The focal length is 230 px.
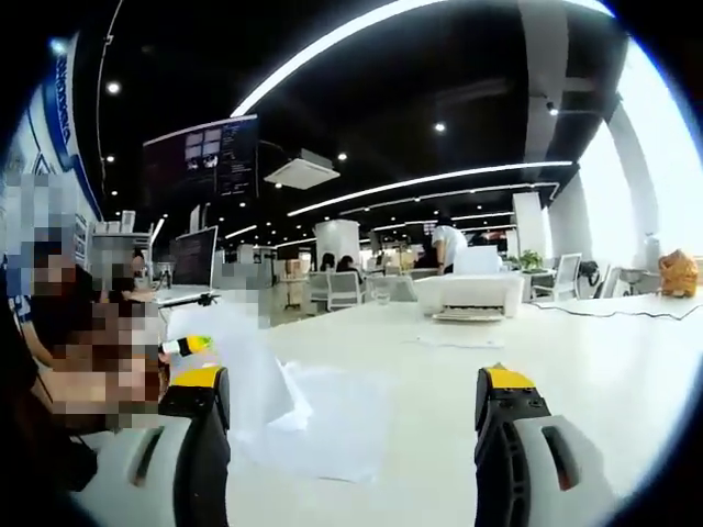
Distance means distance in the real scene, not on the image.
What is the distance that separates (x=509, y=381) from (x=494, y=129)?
3.688 m

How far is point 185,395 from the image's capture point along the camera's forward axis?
66 mm

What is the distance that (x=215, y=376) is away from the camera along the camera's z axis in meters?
0.087

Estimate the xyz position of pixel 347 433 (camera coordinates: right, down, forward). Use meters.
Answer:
(-0.005, 0.207, 0.234)

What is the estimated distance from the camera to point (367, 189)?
15.312ft

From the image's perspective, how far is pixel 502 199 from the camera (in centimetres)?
508.9

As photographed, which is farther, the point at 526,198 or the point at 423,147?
the point at 526,198

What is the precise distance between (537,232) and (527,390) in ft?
19.720

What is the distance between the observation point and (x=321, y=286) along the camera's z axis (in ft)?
12.733

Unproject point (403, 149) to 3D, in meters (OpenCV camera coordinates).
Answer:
(0.830, -1.880, 3.324)

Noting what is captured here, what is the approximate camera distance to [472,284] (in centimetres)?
75.7

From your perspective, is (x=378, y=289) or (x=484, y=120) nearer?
(x=378, y=289)

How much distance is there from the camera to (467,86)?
174.0 cm

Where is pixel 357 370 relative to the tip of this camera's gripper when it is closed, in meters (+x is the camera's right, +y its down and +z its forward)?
(0.000, 0.153, 0.304)

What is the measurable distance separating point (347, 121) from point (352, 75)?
0.833 meters

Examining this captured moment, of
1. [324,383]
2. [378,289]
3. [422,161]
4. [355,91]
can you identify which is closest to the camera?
[324,383]

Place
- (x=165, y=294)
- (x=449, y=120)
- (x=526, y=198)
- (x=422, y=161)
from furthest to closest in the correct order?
(x=526, y=198) → (x=422, y=161) → (x=449, y=120) → (x=165, y=294)

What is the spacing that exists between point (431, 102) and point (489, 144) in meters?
1.431

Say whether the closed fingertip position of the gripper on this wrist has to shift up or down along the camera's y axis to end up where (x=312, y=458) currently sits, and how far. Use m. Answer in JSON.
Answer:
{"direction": "down", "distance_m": 0.154}

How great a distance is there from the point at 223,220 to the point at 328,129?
3725 mm

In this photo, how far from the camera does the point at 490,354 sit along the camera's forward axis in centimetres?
42.0

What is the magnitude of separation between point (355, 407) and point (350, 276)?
9.511ft

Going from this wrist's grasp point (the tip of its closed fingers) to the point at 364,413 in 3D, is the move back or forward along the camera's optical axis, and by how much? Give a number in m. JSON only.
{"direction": "forward", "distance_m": 0.151}

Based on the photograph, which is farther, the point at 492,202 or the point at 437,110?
the point at 492,202

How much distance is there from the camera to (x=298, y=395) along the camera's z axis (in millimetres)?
330

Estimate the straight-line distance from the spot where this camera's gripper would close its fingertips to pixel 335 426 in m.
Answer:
0.198

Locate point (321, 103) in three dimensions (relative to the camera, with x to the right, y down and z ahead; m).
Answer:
(-0.361, -1.916, 2.214)
